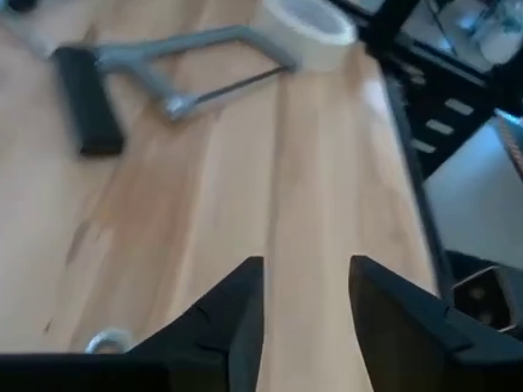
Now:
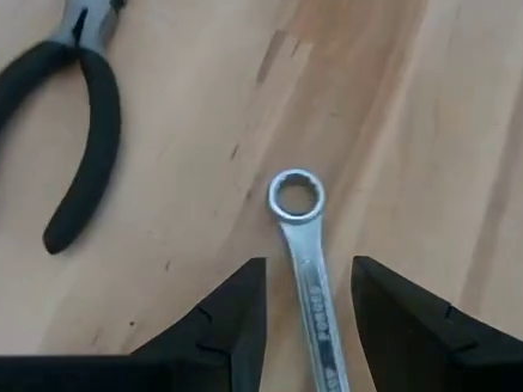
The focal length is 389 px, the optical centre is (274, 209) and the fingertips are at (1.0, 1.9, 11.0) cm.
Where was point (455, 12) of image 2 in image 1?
[217, 200]
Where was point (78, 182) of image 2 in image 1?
out of view
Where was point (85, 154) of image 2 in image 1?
out of view
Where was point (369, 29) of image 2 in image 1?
[157, 216]
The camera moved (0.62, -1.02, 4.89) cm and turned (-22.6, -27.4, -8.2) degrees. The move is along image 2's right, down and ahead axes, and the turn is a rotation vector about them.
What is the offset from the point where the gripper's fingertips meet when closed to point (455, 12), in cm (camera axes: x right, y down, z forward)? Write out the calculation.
In image 1: (217, 200)
Lens distortion: small, but the shift is too small to rely on once the turn is undone
Depth ≈ 17.5 cm
Right of the camera = (x - centre x) · depth / focal length = (455 - 274) · 17.5 / 389 = 8.1 cm
Down from the camera = (y - centre y) · depth / focal length = (12 - 209) · 17.5 / 389 = -8.9 cm
Offset = (right, down, depth) - fingertips = (8.1, -8.9, 17.5) - (1.0, 1.9, 11.0) = (7.1, -10.8, 6.5) cm
Between the fingers? no
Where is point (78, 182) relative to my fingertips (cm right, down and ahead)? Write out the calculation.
In image 1: out of view, so can't triangulate
Depth ≈ 13.6 cm
Right of the camera = (x - centre x) · depth / focal length = (78 - 274) · 13.6 / 389 = -6.9 cm
Down from the camera = (y - centre y) · depth / focal length = (182 - 209) · 13.6 / 389 = -0.9 cm
Offset = (right, down, depth) - fingertips = (-6.9, -0.9, 13.6) - (1.0, 1.9, 11.0) = (-7.9, -2.8, 2.6) cm
Between the fingers? no
